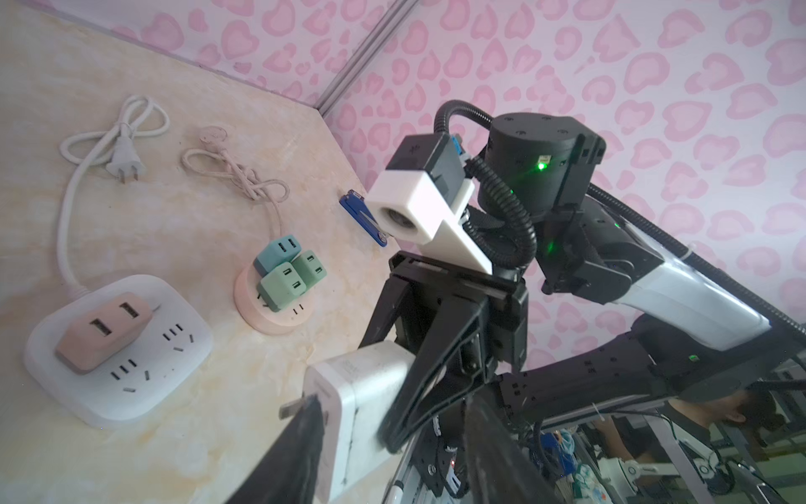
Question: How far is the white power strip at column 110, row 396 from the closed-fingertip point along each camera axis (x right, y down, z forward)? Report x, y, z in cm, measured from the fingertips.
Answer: (-20.8, 4.9, 11.5)

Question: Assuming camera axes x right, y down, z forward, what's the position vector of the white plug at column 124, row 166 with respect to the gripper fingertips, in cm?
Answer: (-29.3, -13.9, 21.5)

